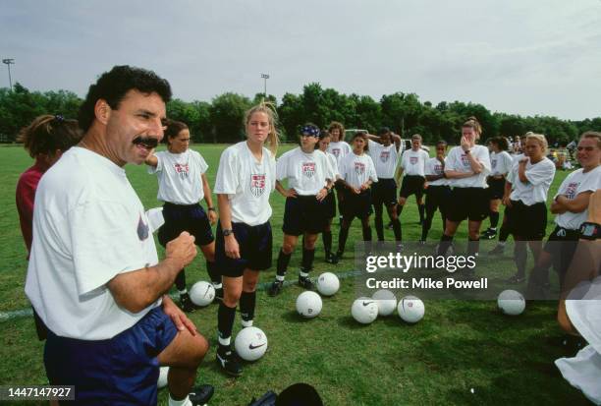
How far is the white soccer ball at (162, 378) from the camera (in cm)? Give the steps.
Endpoints: (164, 366), (161, 388)
Physical size ~ 21.5 cm
Apparent size = sqrt((164 - 161)**2 + (388 - 366)**2) = 22 px
Focal length ~ 330 px
Depth = focal length * physical size / apparent size = 330 * 21.5 / 22 = 322.5 cm
